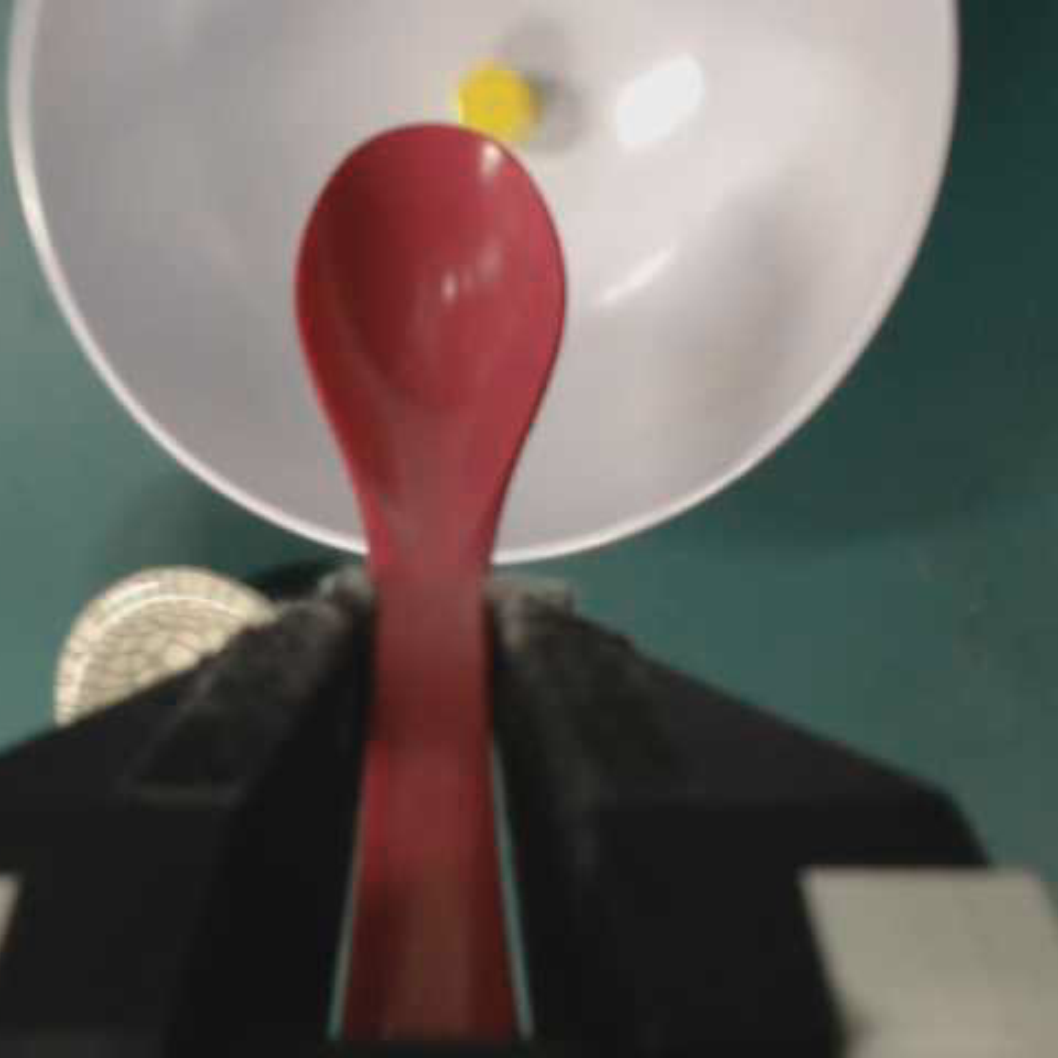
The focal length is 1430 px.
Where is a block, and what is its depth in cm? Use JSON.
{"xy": [494, 100], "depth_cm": 27.7}
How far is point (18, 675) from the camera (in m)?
0.35
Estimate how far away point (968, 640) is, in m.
0.28
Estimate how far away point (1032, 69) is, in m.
0.26
